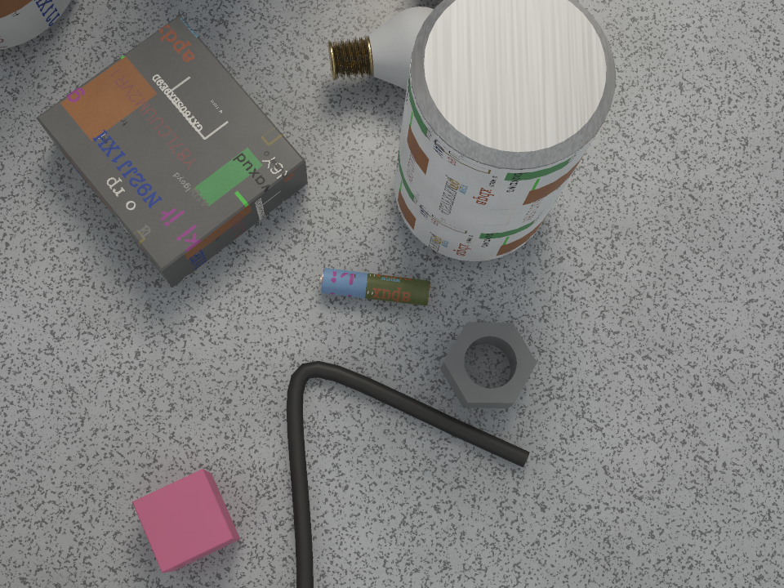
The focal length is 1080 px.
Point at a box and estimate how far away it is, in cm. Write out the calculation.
Location: (175, 149)
Opposite edges: (109, 65), (244, 231)
Size in the image = √((244 − 109)² + (231 − 65)²) = 214 px
Actual size ≈ 8.5 cm
Distance from the camera = focal length × actual size / size in the image = 1080 × 8.5 / 214 = 42.9 cm
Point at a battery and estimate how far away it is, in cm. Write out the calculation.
Location: (375, 287)
Opposite edges: (319, 280), (429, 293)
Size in the image = √((429 − 319)² + (293 − 280)²) = 111 px
Actual size ≈ 4.5 cm
Distance from the camera = focal length × actual size / size in the image = 1080 × 4.5 / 111 = 43.8 cm
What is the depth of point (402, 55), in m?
0.44
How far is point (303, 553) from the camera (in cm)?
41.8
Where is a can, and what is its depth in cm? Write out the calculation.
Location: (497, 120)
Opposite edges: (403, 114), (592, 140)
Size in the image = √((592 − 403)² + (140 − 114)²) = 191 px
Actual size ≈ 6.4 cm
Distance from the camera = focal length × actual size / size in the image = 1080 × 6.4 / 191 = 36.2 cm
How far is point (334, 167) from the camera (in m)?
0.46
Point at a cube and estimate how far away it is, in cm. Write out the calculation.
Location: (185, 520)
Opposite edges: (147, 538), (224, 503)
Size in the image = √((224 − 147)² + (538 − 503)²) = 85 px
Actual size ≈ 3.0 cm
Distance from the camera = focal length × actual size / size in the image = 1080 × 3.0 / 85 = 38.1 cm
